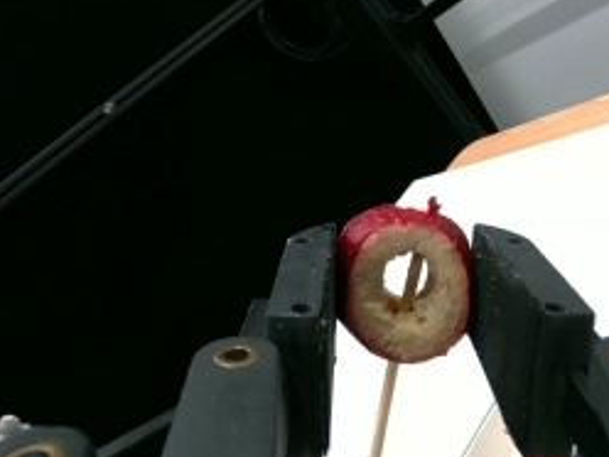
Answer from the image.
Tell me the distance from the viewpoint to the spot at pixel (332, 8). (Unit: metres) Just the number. 1.442
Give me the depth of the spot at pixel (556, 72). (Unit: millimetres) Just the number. 1590
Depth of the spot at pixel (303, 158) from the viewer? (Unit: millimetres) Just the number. 1402
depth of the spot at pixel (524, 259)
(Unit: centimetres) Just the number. 8.5
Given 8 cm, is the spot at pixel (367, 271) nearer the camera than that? No.
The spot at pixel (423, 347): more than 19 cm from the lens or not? No.
